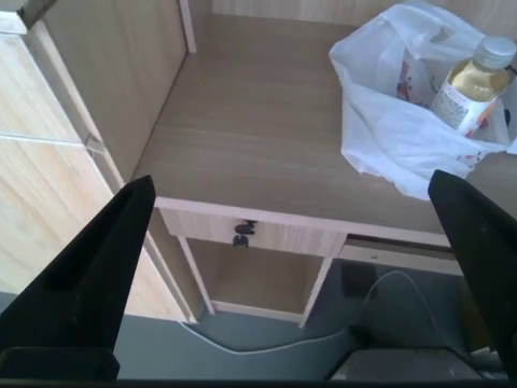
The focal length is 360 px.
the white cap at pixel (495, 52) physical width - 38 millimetres.
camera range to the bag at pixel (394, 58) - 593 millimetres.
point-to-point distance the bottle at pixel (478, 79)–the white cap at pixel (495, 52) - 32 millimetres.
